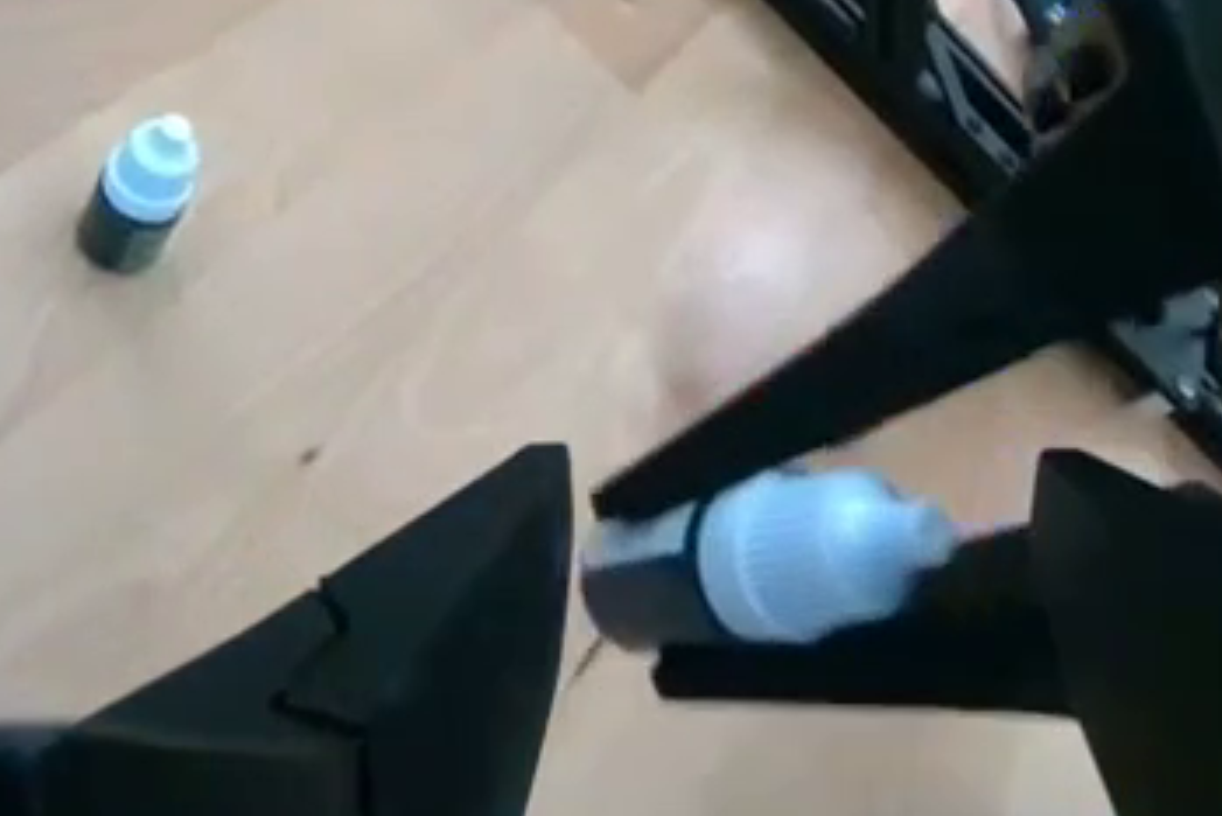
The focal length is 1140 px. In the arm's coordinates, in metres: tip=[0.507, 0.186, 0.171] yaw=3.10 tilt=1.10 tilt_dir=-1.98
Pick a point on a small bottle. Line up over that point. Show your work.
Small bottle: pixel (786, 555)
Spot straight below the gripper: (750, 538)
Gap right in the image ≈ 0.004 m
Gap up in the image ≈ -0.002 m
Image right, in the arm's axes = (cos(yaw), sin(yaw)) = (cos(3.10), sin(3.10)) = (-0.999, 0.042)
Image up, in the arm's axes = (-sin(yaw), cos(yaw)) = (-0.042, -0.999)
Move = gap right × image right + gap up × image up = 0.004 × (-0.999, 0.042) + (-0.002) × (-0.042, -0.999) = (-0.004, 0.002) m
Goal = tip + move = (0.507, 0.186) + (-0.004, 0.002) = (0.503, 0.188) m
Distance to move = √((-0.004)² + 0.002²) = 0.004 m
Lined up to begin with (within 0.02 m)? 0.004 < 0.02, so yes
